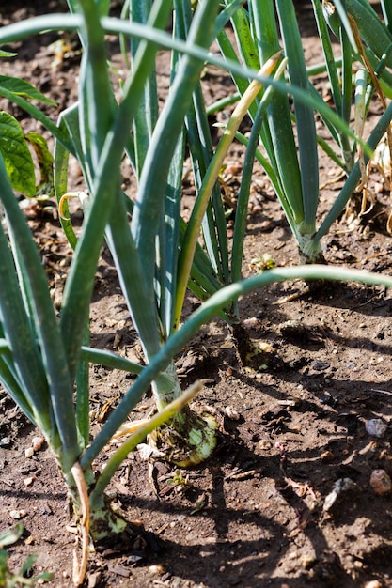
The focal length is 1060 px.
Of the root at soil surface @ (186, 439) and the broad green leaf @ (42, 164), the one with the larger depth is the broad green leaf.
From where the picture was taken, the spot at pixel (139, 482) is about 86.4 centimetres away.
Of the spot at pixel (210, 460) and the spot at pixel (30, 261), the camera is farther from the spot at pixel (210, 460).
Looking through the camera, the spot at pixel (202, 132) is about 86.2 centimetres away.
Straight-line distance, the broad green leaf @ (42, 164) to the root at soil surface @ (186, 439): 39.2 centimetres.
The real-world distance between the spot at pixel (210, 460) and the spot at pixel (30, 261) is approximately 25.9 centimetres.
